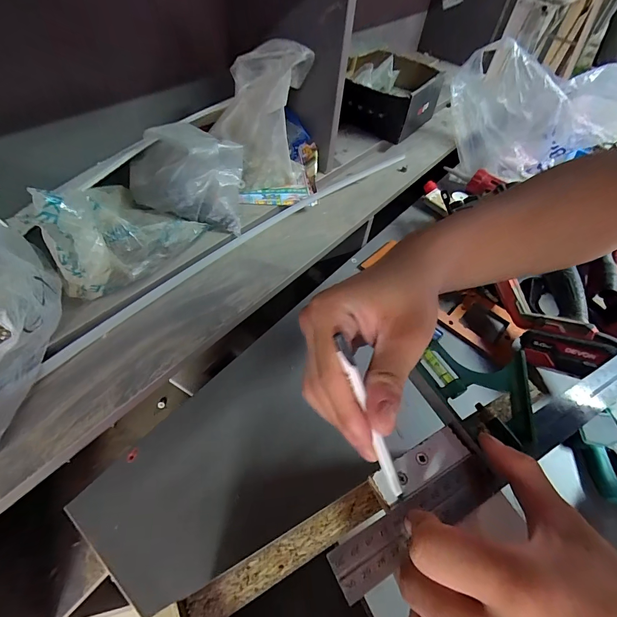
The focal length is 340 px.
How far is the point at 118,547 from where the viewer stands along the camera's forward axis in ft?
1.20

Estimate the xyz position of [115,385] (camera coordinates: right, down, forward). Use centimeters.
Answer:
(-21.8, 8.7, 38.4)

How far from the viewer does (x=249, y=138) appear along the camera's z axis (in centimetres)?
55.9

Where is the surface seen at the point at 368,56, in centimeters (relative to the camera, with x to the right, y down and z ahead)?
(13.3, -56.1, 75.6)

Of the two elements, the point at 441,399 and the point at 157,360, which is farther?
the point at 157,360

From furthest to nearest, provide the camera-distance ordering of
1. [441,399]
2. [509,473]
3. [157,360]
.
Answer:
[157,360]
[441,399]
[509,473]

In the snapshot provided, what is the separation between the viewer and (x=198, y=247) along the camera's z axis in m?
0.50

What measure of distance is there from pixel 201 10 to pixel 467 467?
587 mm

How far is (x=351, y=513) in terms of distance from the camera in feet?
0.72

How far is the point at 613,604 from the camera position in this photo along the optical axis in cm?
14.2

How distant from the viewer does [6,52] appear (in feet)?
1.41

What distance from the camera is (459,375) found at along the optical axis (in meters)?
0.27

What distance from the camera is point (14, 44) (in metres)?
0.42

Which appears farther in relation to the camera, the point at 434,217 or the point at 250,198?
the point at 434,217

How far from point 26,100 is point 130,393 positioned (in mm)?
459

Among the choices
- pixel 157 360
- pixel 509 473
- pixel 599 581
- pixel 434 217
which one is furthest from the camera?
pixel 434 217

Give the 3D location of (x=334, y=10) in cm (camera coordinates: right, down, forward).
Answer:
(3.7, -42.5, 48.5)

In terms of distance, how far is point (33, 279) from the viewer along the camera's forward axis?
322 millimetres

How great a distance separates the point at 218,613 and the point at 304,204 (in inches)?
20.46

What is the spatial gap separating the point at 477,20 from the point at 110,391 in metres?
1.42

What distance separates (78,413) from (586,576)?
423 millimetres

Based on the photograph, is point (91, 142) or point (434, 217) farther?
point (434, 217)

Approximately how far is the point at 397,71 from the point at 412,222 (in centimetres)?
38.8
